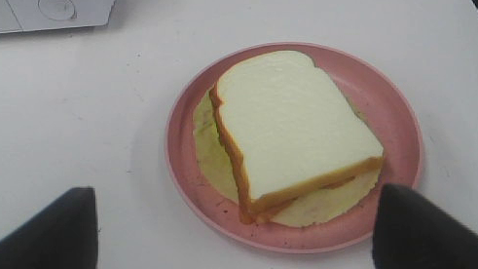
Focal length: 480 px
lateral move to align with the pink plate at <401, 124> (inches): 6 right
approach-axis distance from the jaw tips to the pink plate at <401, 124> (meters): 0.27
